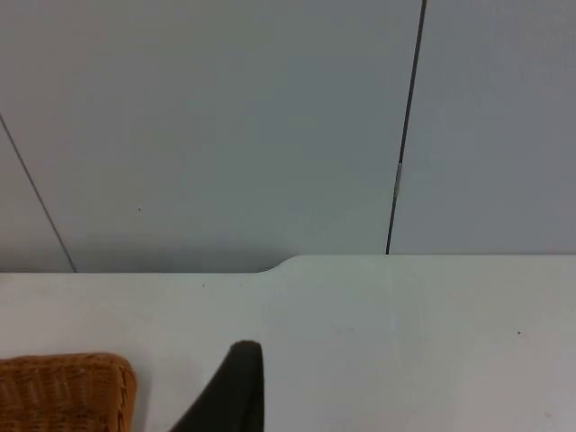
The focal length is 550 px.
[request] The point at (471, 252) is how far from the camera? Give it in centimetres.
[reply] Around 68 centimetres.
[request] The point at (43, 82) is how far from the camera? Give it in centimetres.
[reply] Around 52 centimetres.
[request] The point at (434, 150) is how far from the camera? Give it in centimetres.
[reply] Around 56 centimetres.
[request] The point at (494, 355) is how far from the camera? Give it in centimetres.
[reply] Around 58 centimetres.
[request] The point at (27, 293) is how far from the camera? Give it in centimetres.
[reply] Around 67 centimetres.
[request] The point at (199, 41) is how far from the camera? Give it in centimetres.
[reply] Around 48 centimetres.
